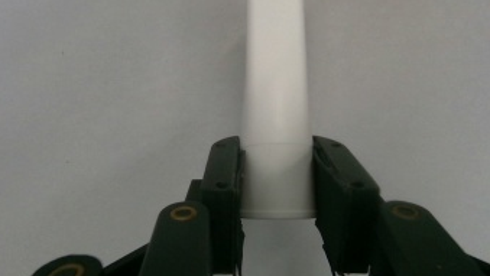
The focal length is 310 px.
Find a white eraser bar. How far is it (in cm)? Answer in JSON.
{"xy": [273, 80], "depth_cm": 8.3}
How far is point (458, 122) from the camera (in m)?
0.14
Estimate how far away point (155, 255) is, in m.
0.06
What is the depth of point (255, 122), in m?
0.08
